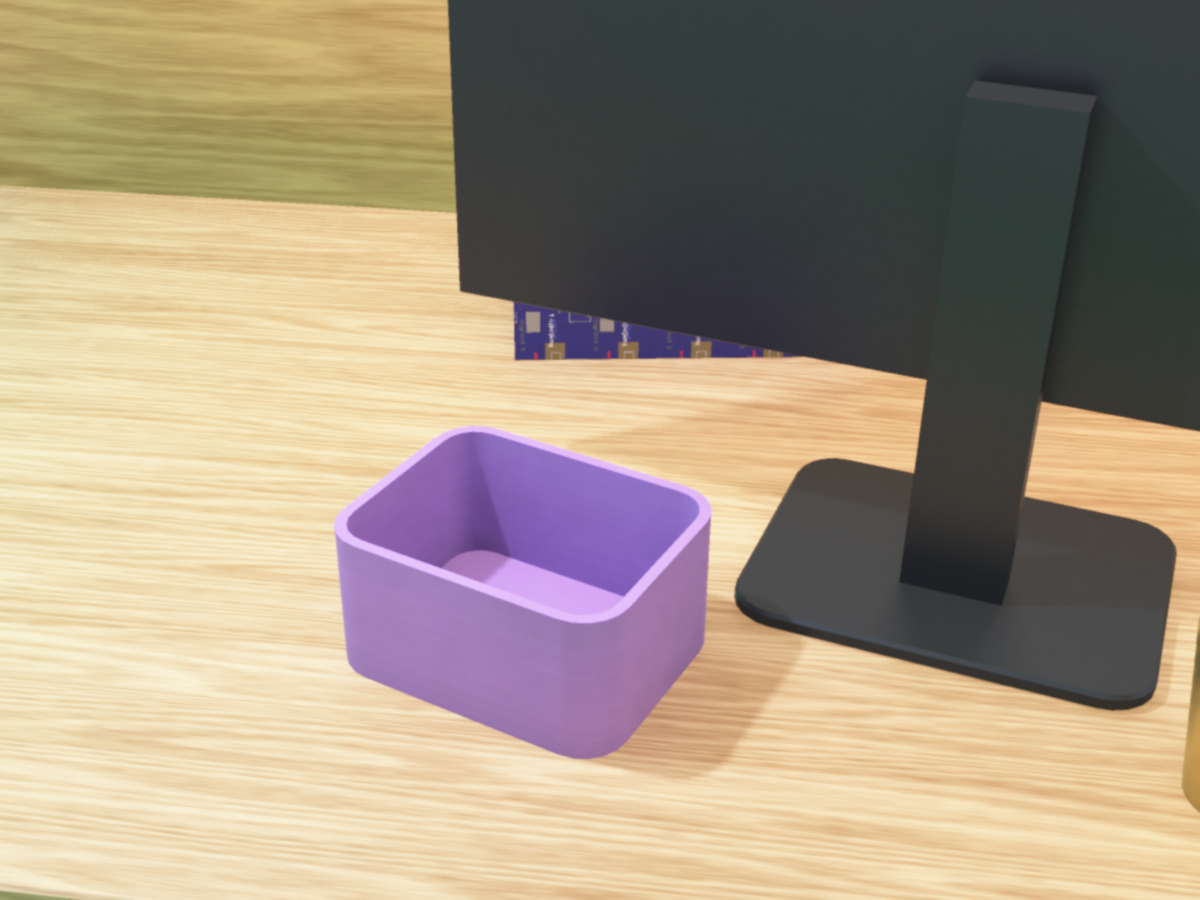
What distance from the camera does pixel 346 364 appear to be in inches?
41.92

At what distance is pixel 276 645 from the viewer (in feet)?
2.629

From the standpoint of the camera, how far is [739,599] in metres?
0.825

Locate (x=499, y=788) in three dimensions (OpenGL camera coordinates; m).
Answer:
(-0.046, -0.156, -0.713)

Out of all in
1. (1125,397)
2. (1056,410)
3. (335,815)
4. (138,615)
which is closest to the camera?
(335,815)

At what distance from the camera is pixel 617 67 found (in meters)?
0.783

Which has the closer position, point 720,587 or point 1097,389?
point 1097,389

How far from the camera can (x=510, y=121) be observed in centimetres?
82.1

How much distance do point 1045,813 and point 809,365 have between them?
17.07 inches

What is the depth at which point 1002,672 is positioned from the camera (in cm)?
77.4

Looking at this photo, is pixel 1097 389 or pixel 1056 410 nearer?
pixel 1097 389

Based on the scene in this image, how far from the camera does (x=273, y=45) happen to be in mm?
1386

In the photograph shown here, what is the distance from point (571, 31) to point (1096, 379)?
31.5cm

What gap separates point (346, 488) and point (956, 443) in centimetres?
36.5

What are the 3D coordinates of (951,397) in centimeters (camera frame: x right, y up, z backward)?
(17.5, 2.6, -77.2)

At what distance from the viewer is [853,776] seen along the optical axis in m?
0.722

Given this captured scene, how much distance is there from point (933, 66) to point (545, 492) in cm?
29.4
